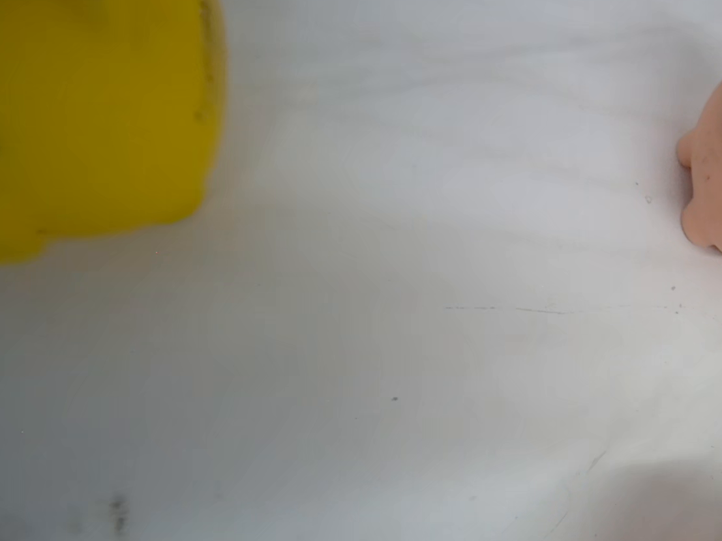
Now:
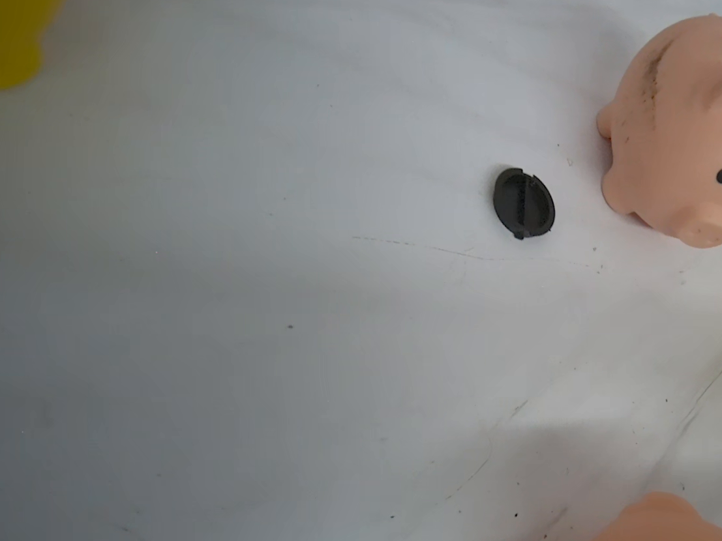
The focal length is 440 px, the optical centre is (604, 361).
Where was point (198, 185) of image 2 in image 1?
[321, 277]
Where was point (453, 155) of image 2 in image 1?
[535, 212]
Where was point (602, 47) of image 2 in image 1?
[683, 67]
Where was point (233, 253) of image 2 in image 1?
[349, 335]
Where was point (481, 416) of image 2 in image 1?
[561, 470]
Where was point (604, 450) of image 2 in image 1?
[681, 497]
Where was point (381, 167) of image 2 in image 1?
[469, 235]
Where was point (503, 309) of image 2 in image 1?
[581, 361]
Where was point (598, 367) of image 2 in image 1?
[676, 412]
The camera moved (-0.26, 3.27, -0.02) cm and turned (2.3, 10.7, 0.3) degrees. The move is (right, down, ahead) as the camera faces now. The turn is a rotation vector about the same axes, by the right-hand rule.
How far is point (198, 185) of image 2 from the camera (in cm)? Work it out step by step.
Match in image 1: (321, 277)
Lens distortion: small, but non-square pixels can throw off triangulation
Depth by eye ~ 15.0 cm
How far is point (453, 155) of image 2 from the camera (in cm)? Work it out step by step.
Match in image 1: (535, 212)
Lens distortion: small, but non-square pixels can throw off triangulation
Depth by eye ~ 21.5 cm
